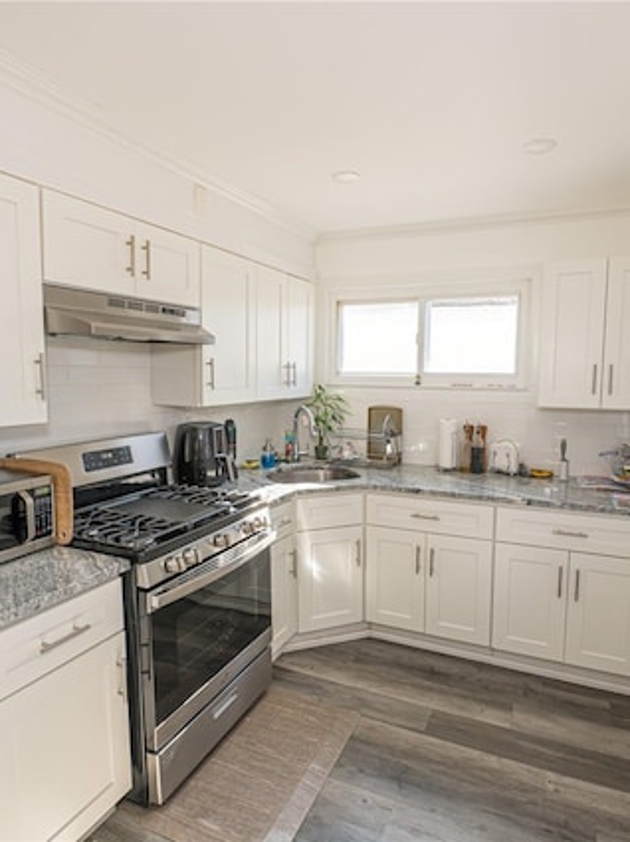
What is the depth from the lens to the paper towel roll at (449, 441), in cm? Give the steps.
Opposite edges: (449, 418), (447, 470)
Real span across the view ≈ 34.2 cm
Span in the image = √((449 - 447)² + (470 - 418)²) = 52 px
Focal length ≈ 500 px
Depth = focal length × real span / span in the image = 500 × 34.2 / 52 = 328.8 cm
